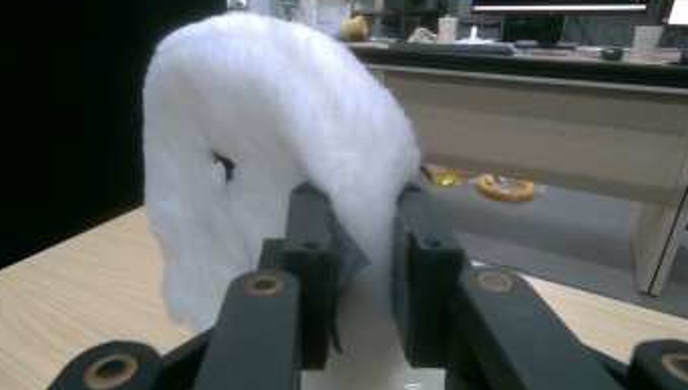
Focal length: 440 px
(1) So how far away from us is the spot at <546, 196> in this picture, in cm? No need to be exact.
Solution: Approximately 210 cm.
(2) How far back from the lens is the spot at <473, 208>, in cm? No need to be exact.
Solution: Approximately 197 cm.
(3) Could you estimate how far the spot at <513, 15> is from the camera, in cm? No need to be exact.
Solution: Approximately 168 cm.
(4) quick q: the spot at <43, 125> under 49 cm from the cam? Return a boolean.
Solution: False
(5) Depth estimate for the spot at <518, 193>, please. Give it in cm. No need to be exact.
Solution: Approximately 202 cm.
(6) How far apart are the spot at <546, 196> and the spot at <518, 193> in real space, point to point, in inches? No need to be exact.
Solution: Approximately 7 in.
